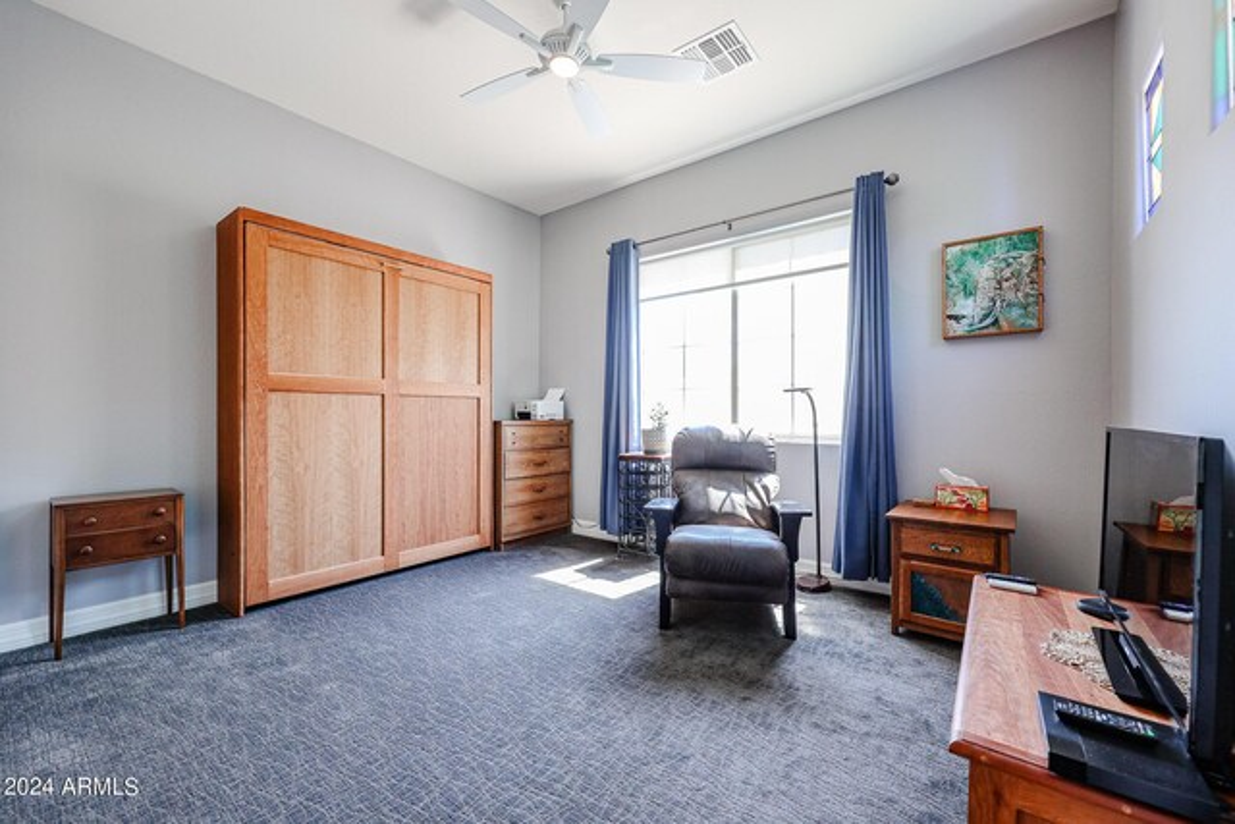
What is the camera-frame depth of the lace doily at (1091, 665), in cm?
120.6
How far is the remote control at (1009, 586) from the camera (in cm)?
171.6
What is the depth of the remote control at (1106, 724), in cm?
92.1
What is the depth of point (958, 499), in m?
2.572
